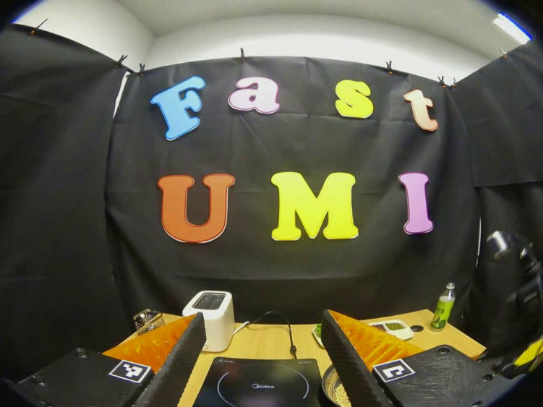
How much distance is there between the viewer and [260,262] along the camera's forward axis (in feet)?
2.822

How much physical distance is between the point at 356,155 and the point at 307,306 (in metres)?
0.742

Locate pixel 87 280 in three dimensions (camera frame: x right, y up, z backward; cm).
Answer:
(-74.0, -33.5, -65.4)

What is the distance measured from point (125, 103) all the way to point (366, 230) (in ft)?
4.422

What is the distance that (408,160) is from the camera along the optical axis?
2.985 feet

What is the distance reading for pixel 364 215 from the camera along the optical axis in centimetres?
89.2

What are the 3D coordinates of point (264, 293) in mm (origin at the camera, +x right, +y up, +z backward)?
(-28, -397, -839)

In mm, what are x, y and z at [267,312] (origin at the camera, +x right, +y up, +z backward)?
(-16, -490, -822)

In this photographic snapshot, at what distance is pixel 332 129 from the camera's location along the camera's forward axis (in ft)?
3.015

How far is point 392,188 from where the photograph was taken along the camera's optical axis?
89.8 centimetres

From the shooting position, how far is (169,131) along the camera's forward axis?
91.3 centimetres

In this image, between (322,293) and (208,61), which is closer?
(322,293)

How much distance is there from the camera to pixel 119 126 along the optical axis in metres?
0.901

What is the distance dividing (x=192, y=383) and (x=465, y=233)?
4.345 ft

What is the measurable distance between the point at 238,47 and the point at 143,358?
1438 mm

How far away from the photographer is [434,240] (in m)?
0.867

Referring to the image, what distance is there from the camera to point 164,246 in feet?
2.803

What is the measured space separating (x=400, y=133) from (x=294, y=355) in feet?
3.551

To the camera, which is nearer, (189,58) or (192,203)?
(192,203)

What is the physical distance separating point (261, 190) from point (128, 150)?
0.659 m
